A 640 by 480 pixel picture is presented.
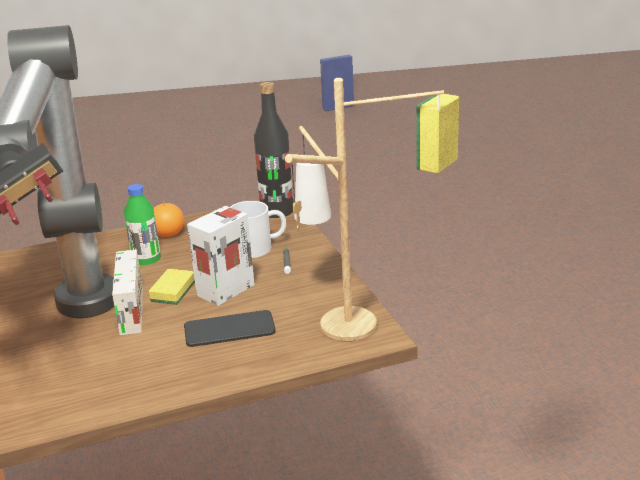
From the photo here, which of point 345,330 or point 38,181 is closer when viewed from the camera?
point 38,181

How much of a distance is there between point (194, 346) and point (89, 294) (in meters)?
0.25

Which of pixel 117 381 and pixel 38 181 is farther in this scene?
pixel 117 381

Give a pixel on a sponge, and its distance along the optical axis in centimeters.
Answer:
[172, 286], 175.4 centimeters

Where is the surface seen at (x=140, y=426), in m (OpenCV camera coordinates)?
(-0.286, 0.297, 1.453)

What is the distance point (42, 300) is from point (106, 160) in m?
2.46

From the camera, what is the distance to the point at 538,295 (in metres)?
2.95

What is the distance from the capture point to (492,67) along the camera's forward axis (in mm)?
5092

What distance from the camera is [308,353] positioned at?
1.58m

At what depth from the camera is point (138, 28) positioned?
486.3 cm

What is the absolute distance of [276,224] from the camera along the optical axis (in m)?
2.02

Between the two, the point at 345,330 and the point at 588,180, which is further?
the point at 588,180

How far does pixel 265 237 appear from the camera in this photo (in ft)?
6.20

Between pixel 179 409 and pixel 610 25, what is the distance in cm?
440.1

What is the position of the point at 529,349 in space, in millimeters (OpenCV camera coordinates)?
(617, 322, 2684)

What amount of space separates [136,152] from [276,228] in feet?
7.79

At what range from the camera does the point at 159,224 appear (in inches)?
76.97

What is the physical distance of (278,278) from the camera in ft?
5.95
